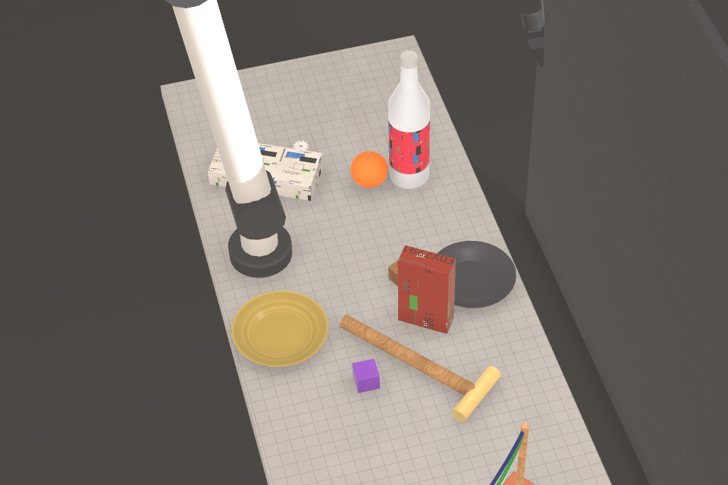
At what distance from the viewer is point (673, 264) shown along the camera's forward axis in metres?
2.899

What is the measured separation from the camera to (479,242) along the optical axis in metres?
2.896

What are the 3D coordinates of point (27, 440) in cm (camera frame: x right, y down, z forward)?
(-72.1, 42.5, 343.3)

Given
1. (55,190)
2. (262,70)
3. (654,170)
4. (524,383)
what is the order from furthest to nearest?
(55,190), (262,70), (654,170), (524,383)

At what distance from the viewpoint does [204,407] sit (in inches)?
137.00

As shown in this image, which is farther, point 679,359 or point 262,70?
point 262,70

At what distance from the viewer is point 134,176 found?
3942 millimetres

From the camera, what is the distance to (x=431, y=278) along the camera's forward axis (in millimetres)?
2685

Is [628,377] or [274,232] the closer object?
[274,232]

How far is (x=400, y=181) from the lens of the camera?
300.3 cm

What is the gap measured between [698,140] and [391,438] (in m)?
0.708

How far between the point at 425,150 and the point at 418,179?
0.234 feet

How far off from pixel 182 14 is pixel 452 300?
698mm

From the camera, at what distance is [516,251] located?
12.310 feet

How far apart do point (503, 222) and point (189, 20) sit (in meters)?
1.536

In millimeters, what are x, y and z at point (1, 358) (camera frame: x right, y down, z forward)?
(-809, 260, 3579)

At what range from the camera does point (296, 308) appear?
2.818m
